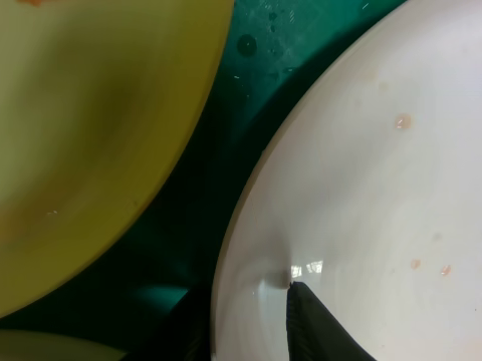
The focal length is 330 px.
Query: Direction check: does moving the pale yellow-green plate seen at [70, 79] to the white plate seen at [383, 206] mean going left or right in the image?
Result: right
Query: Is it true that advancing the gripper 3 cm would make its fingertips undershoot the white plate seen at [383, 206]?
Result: No
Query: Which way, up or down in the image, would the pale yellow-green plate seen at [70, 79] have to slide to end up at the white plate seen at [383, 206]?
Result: down
